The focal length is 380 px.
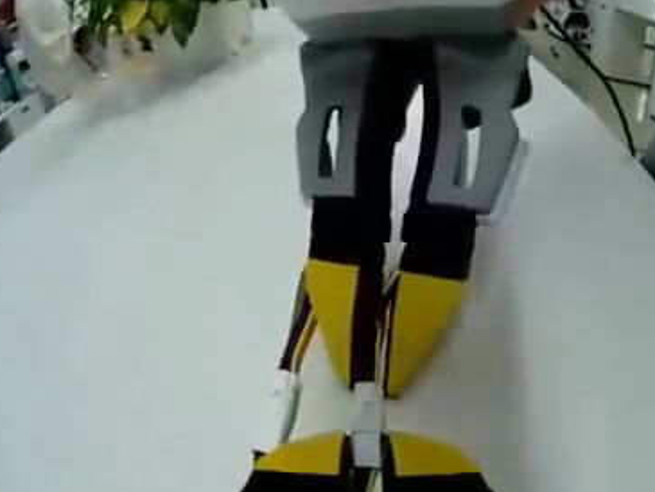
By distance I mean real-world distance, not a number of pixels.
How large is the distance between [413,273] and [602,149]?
9.54 inches

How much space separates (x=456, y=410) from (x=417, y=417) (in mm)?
15

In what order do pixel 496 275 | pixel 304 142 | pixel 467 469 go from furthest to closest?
1. pixel 496 275
2. pixel 304 142
3. pixel 467 469

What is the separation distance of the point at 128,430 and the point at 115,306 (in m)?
0.082

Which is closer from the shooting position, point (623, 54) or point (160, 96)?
point (160, 96)

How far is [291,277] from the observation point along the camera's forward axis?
7.48 inches

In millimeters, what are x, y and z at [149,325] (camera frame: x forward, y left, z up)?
(181, 94, -41)

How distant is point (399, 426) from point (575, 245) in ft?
0.443

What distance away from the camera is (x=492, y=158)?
10.8 centimetres

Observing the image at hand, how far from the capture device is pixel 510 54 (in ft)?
0.339

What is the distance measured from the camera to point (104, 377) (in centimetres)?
15.9

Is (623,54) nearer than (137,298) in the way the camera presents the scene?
No

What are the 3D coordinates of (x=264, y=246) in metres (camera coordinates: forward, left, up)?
(0.211, 0.035, 0.000)

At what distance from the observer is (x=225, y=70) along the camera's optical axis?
573 mm

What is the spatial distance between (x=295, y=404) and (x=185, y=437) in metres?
0.050

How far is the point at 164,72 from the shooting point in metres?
0.558

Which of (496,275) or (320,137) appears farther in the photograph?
(496,275)

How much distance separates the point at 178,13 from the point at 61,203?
1.144 ft

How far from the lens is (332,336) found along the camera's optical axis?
13.1 cm

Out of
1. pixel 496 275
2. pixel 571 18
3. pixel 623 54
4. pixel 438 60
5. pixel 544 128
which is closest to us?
pixel 438 60

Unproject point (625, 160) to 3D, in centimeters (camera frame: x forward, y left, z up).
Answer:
(22.4, -23.0, 7.0)

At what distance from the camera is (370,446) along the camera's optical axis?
0.378ft

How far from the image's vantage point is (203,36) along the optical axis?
0.543 metres
